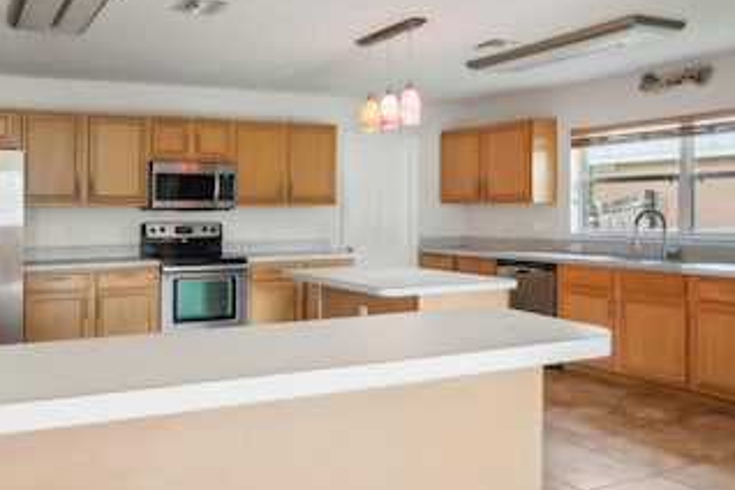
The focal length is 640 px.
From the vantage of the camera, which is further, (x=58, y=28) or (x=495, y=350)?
(x=58, y=28)

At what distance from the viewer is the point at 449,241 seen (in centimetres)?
710

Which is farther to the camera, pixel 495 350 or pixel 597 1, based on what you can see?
pixel 597 1

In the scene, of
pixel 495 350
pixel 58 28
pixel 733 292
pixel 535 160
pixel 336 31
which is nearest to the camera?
pixel 495 350

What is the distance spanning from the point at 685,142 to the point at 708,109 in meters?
0.31

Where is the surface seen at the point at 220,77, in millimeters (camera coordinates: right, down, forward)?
(-1212, -1371, 5038)

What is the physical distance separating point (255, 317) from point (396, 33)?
8.22ft

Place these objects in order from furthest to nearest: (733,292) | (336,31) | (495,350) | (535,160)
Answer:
(535,160) → (733,292) → (336,31) → (495,350)

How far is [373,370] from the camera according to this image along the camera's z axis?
1.14 meters

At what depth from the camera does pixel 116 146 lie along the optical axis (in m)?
4.78

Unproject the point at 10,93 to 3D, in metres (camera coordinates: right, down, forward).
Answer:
(-2.86, -1.22, 4.59)

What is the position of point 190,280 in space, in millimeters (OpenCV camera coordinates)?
(-1394, 279, 4822)

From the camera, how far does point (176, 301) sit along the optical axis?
477 cm

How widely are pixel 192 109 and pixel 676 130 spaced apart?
3827 millimetres

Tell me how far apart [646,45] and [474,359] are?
3961mm

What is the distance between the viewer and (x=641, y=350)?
5.14 meters

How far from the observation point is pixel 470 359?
1.27 meters

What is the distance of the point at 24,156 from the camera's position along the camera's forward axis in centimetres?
419

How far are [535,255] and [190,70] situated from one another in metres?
3.20

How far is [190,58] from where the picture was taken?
4.33 m

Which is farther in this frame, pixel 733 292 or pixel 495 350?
pixel 733 292

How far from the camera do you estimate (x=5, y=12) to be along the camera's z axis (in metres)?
3.04

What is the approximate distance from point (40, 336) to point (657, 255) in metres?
4.75
